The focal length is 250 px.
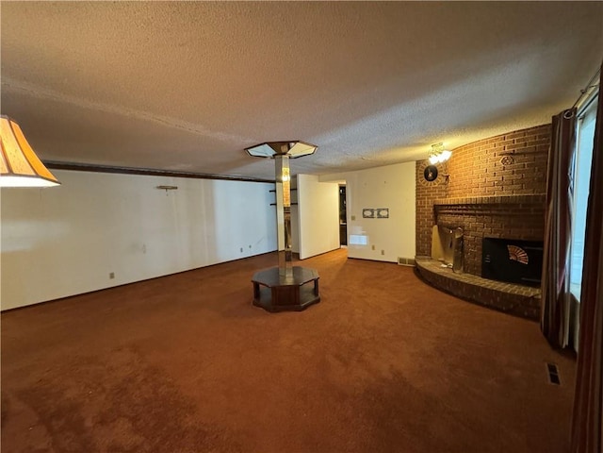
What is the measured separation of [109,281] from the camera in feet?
14.6

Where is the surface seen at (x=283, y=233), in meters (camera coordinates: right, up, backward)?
(-0.27, -0.10, -3.75)

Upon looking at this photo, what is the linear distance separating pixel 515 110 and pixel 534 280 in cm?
206

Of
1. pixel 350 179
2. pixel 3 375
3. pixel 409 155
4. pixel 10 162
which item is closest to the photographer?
pixel 10 162

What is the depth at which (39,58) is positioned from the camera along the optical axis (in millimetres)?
1314

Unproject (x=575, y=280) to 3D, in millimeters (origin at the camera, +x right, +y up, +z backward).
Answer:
(2689, -532, -2480)

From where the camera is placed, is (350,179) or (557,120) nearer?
(557,120)

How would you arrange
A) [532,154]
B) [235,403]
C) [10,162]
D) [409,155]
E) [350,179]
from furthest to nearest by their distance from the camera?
[350,179] > [409,155] > [532,154] > [235,403] > [10,162]

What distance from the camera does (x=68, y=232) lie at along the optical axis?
400cm

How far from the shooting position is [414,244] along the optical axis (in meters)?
5.18

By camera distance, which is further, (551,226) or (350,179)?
(350,179)

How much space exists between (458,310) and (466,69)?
269 centimetres

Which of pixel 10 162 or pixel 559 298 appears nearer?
pixel 10 162

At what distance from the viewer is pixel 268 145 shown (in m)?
3.15

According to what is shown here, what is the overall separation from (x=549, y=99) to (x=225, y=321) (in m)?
3.79

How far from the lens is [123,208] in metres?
4.59

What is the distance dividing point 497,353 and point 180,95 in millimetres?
3310

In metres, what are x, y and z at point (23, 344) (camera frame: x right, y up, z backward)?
(-2.89, -1.23, -2.62)

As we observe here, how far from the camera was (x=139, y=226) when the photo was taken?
4820mm

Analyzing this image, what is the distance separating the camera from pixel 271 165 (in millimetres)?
4805

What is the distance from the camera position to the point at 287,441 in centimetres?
147

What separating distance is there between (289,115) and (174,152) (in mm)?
2078

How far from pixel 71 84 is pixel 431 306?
4.02 metres
